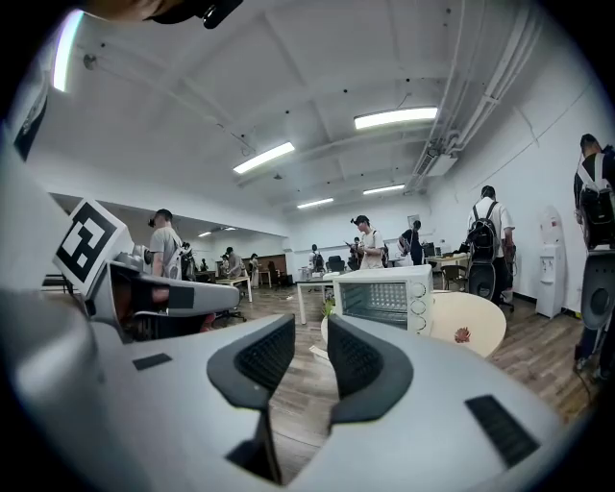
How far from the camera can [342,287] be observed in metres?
0.707

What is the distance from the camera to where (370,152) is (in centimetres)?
315.5

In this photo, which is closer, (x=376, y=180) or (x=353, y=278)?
(x=353, y=278)

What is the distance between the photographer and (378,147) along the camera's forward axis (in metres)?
2.977

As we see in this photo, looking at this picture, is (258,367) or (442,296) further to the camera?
(442,296)

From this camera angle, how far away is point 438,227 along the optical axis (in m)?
3.857

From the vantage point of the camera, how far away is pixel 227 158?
2.846 meters

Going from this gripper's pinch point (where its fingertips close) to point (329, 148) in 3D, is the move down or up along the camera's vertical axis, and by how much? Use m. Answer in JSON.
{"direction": "up", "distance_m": 2.250}

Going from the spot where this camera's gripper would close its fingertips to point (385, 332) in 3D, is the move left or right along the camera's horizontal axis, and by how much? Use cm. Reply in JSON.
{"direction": "right", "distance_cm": 4.8}

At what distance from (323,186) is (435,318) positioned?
4845mm

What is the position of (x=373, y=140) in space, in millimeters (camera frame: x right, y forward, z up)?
(1348, 2681, 2270)

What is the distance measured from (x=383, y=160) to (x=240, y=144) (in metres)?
3.604

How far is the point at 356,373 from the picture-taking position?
0.216ft

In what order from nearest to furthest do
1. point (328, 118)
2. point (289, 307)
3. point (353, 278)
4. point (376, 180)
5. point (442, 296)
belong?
point (353, 278) → point (442, 296) → point (328, 118) → point (289, 307) → point (376, 180)

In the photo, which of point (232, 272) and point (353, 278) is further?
point (232, 272)

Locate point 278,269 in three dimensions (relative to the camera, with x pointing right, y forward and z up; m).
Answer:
(-1.378, 5.770, -1.057)

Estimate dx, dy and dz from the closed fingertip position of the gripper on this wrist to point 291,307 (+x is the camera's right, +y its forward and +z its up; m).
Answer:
(-0.462, 3.050, -1.425)

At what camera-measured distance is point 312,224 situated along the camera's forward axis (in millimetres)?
5760

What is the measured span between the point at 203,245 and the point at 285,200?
3.840 m

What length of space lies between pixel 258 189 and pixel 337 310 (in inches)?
182.21

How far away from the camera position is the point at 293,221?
19.727ft

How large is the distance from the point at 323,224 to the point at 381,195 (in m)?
2.435

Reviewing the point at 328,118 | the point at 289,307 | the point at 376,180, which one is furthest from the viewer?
the point at 376,180

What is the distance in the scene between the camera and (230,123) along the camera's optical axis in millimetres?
2081

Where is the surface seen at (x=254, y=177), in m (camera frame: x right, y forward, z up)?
(-1.598, 3.657, 1.831)

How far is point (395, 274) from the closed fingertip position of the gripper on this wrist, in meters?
0.539

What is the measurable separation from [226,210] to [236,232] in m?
2.284
